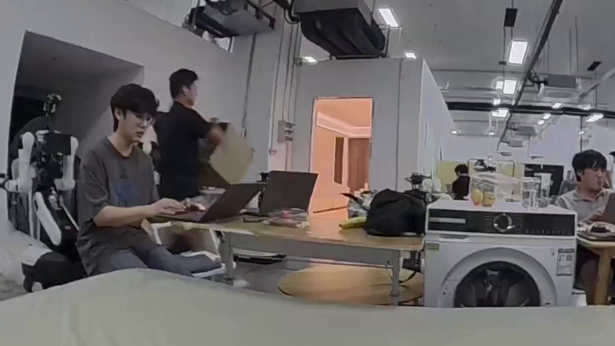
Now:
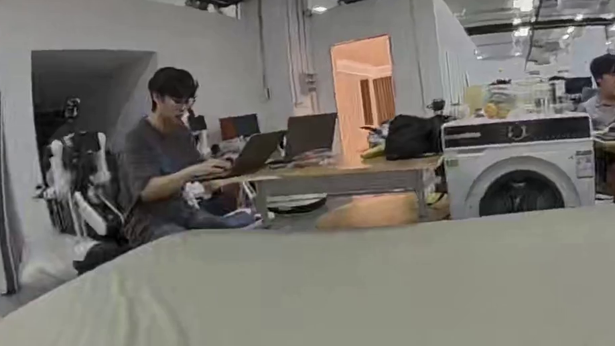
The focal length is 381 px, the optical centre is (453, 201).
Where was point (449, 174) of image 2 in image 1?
[428, 257]
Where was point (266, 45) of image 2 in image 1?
[252, 86]
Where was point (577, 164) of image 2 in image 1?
[557, 261]
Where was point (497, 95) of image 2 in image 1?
[485, 183]
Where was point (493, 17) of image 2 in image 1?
[475, 94]
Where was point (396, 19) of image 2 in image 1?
[382, 84]
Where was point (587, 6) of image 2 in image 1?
[567, 96]
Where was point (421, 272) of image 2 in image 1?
out of view
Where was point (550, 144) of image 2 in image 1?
[534, 239]
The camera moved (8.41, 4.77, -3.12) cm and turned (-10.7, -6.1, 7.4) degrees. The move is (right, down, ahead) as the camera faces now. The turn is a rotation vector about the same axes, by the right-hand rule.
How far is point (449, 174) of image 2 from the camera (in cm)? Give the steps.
Same point in image 1: (428, 257)
Lens distortion: small
With the camera's turn undone = (428, 257) rotated by (10.7, 6.1, -7.4) degrees = (471, 186)
Parallax in x = 471 - 449 = 22 px
Pixels from centre = 471 - 453 = 18 px
Depth = (focal length * move right - pixels from centre * move ahead) / parallax = (381 * 8.41 - 18 * (-3.12)) / 22 = (3204.21 - (-56.16)) / 22 = 3260.37 / 22 = 148.2 cm
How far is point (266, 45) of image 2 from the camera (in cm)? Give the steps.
Same point in image 1: (252, 86)
Lens distortion: too large to triangulate
Depth: about 569.9 cm
